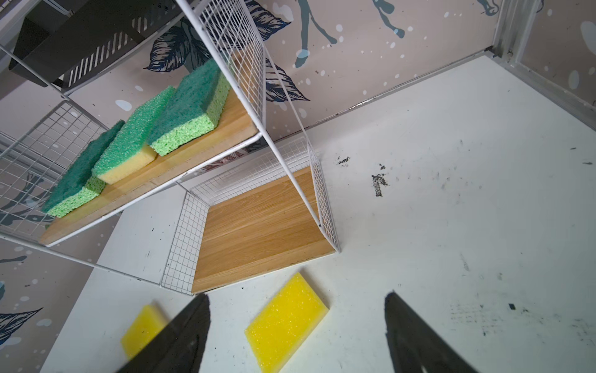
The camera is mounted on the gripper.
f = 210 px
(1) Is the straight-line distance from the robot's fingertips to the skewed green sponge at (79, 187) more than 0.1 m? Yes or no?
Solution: Yes
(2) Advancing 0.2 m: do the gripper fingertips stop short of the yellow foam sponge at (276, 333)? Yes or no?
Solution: No
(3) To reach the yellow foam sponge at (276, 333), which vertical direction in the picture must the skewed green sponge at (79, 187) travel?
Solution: down
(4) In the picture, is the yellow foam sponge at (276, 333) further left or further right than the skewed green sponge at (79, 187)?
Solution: right
